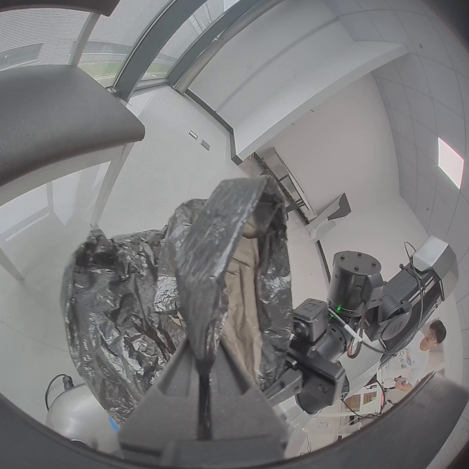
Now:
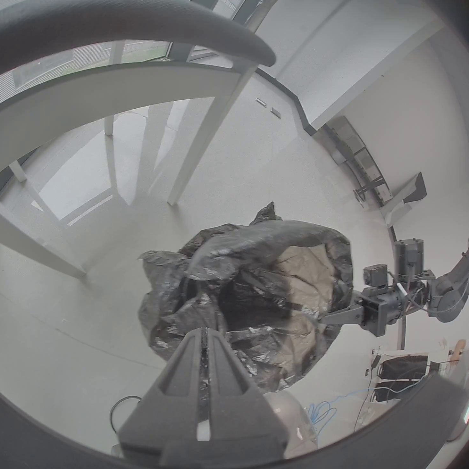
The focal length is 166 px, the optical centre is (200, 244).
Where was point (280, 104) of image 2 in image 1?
[214, 136]
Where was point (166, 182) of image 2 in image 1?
[92, 207]
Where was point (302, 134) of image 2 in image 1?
[229, 163]
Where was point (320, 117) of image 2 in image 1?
[247, 148]
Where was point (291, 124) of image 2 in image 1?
[221, 154]
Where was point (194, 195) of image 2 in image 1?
[114, 218]
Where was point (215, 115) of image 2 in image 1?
[114, 167]
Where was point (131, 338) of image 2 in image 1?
[58, 330]
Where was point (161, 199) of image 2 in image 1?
[86, 220]
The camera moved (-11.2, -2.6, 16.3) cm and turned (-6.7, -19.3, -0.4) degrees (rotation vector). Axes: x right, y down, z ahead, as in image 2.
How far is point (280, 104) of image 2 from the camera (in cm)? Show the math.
Same point in image 1: (214, 136)
Lens distortion: too large to triangulate
Depth ≈ 140.1 cm
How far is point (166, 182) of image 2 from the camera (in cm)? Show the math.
Same point in image 1: (92, 207)
Lens distortion: too large to triangulate
Depth ≈ 52.9 cm
